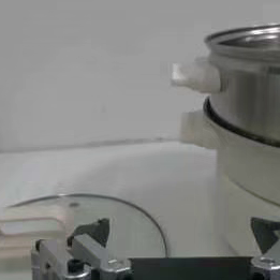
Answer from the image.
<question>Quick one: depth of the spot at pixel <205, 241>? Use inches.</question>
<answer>15.7 inches</answer>
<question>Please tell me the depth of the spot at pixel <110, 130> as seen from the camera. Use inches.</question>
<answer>27.2 inches</answer>
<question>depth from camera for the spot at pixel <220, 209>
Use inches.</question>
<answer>15.0 inches</answer>
